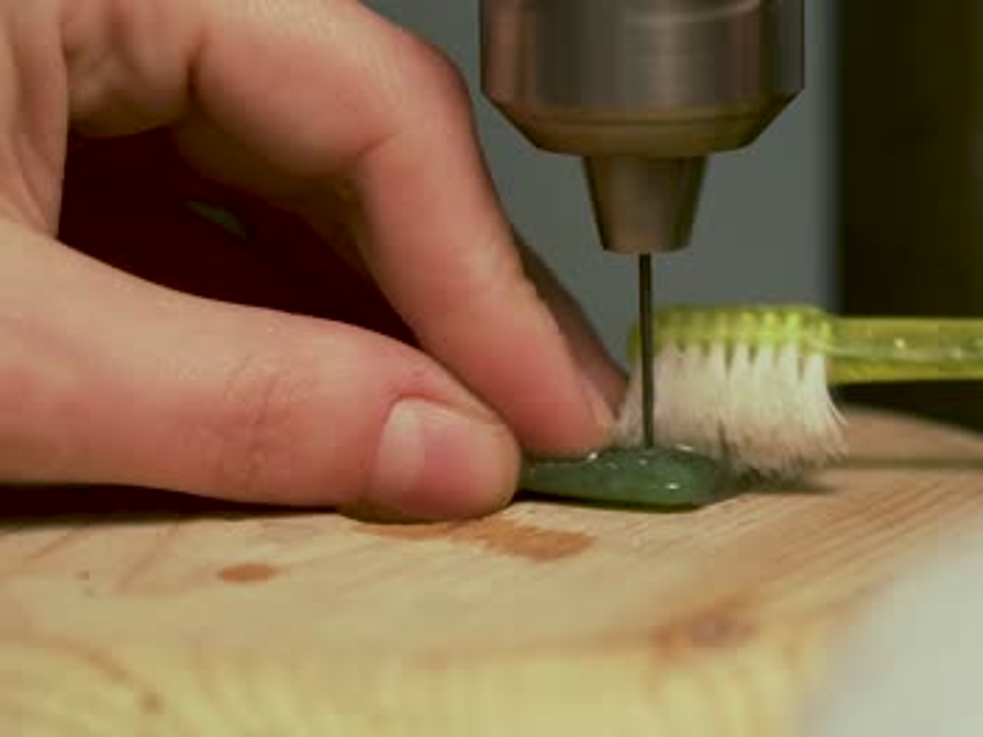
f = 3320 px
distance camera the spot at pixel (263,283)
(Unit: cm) 43.8cm.
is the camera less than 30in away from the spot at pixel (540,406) Yes.
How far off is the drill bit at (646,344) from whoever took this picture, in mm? 402mm.
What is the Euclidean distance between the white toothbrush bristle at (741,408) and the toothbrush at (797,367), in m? 0.009m.
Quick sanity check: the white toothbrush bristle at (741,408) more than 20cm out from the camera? Yes.
